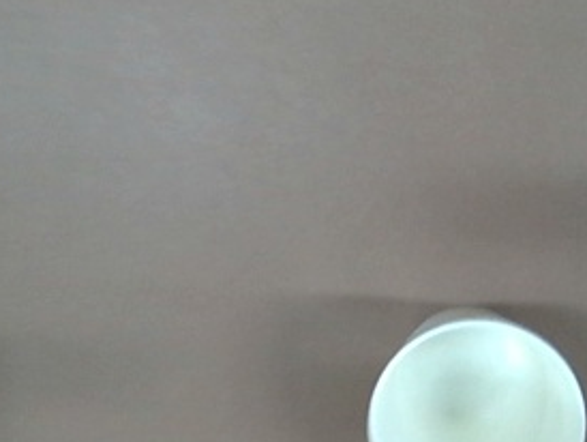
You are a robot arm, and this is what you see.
In this picture, how far from the camera is the surface at [206, 288]? 15.0 inches.
Find the depth of the surface at [189, 282]. 15.0 inches.
Give me the range from the camera to the surface at [41, 20]. 14.9 inches.
Could you check if the surface at [358, 136] is closer to the camera than 30 inches? Yes or no? Yes.
In this picture, how far from the camera is the surface at [50, 196]? 15.2 inches.
